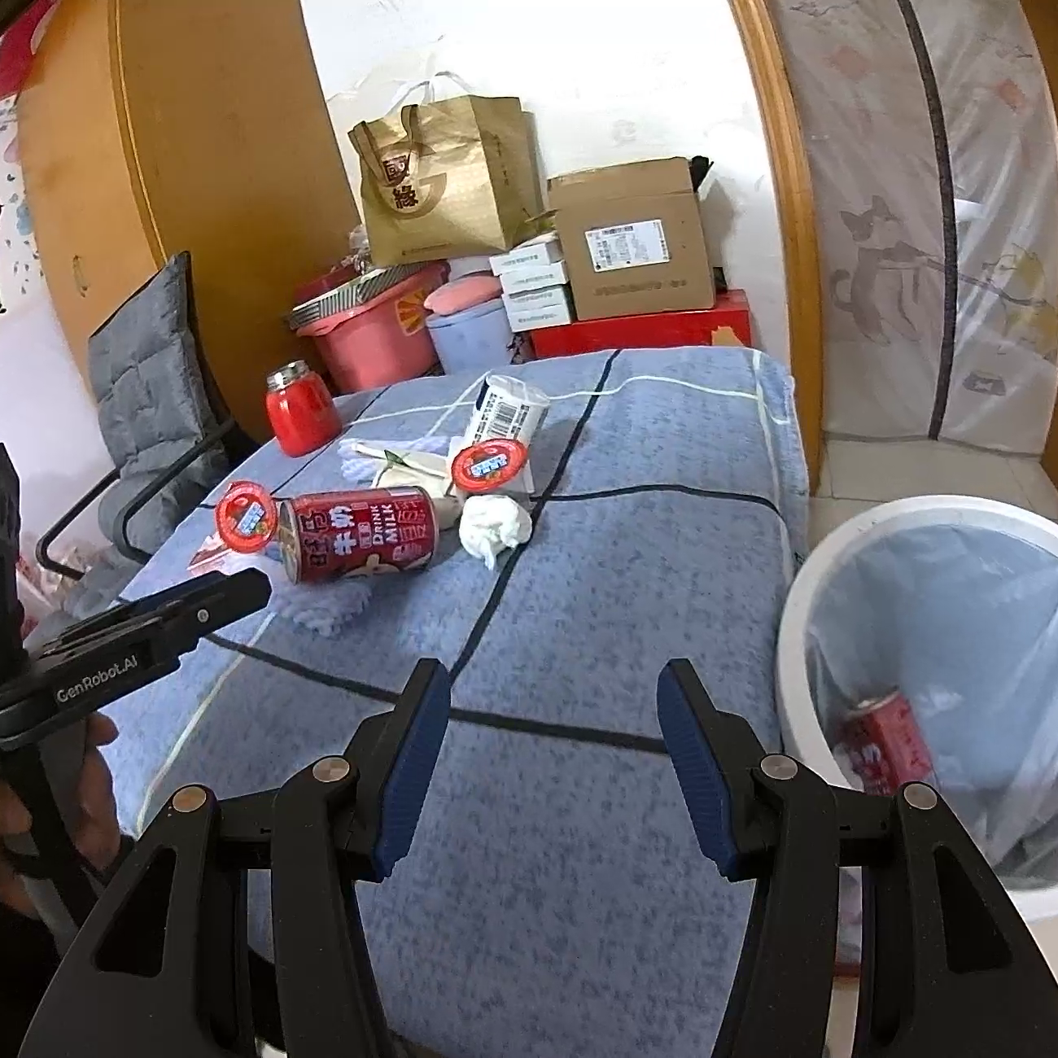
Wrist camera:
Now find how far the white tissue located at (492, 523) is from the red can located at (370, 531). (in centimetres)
6.8 cm
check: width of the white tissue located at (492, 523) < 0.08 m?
yep
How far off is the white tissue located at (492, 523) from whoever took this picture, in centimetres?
27.7 cm
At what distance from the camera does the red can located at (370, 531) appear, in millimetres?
261 mm
